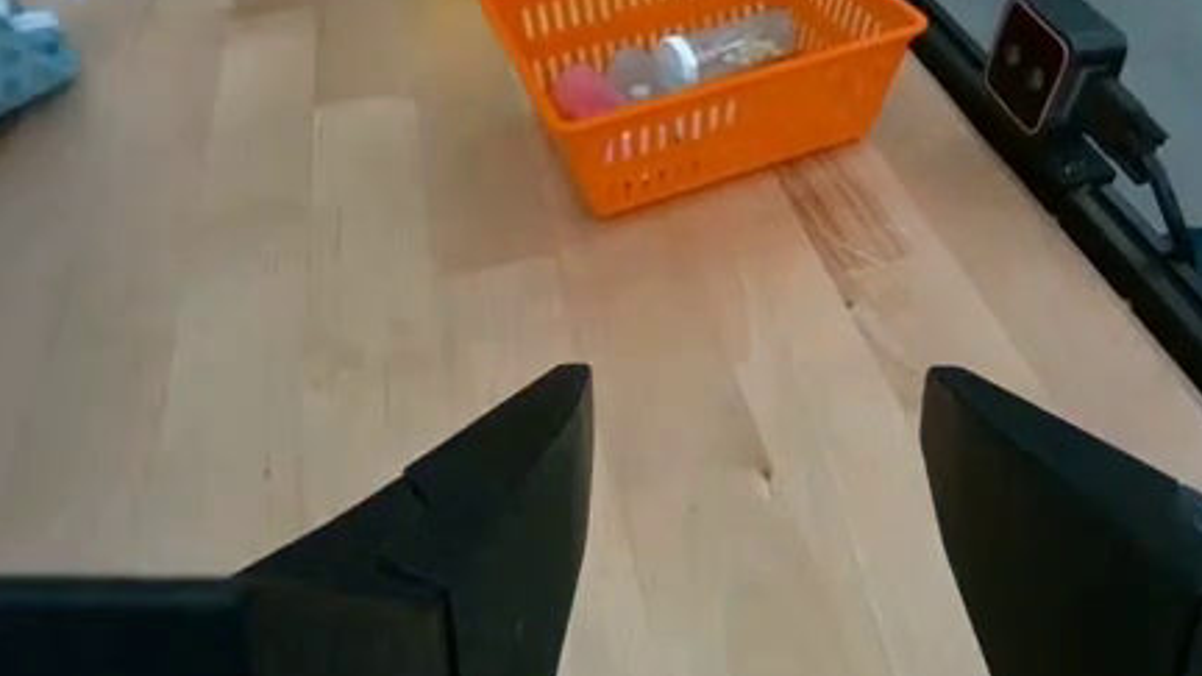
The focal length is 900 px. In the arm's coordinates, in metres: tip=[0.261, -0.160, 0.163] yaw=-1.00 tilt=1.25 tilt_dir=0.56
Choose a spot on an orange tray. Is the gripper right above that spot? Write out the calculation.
Orange tray: pixel (886, 12)
Spot straight below the gripper: below the picture
Offset right in the picture ≈ 0.079 m
Offset up in the picture ≈ 0.275 m
Picture right, in the arm's axes = (cos(yaw), sin(yaw)) = (cos(-1.00), sin(-1.00)) = (0.540, -0.841)
Picture up, in the arm's axes = (-sin(yaw), cos(yaw)) = (0.841, 0.540)
Move = offset right · picture right + offset up · picture up = 0.079 · (0.540, -0.841) + 0.275 · (0.841, 0.540) = (0.274, 0.082) m
New position = tip + move = (0.261, -0.160) + (0.274, 0.082) = (0.535, -0.078) m
Length of the move = √(0.274² + 0.082²) = 0.286 m
Lined up (within 0.02 m)? 0.286 ≥ 0.02, so no
